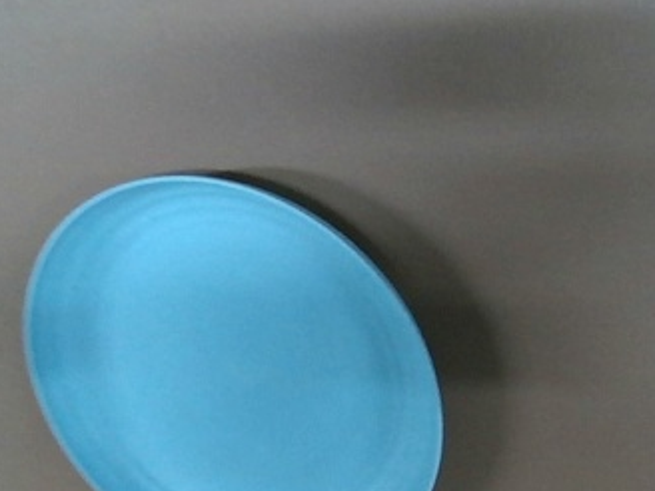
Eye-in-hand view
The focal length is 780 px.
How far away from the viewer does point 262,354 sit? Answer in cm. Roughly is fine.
35
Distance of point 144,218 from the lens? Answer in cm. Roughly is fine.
34
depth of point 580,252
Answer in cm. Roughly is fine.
29
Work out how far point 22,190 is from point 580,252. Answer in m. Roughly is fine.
0.25
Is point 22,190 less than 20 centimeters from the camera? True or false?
False.
